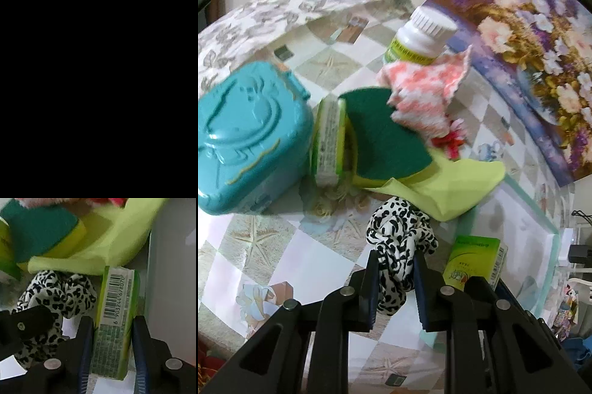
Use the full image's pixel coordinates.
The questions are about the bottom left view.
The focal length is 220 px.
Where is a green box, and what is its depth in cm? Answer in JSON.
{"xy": [114, 320], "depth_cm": 11.4}
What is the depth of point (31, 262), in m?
0.183
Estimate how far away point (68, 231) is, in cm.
19.9
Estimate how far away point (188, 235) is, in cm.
20.2
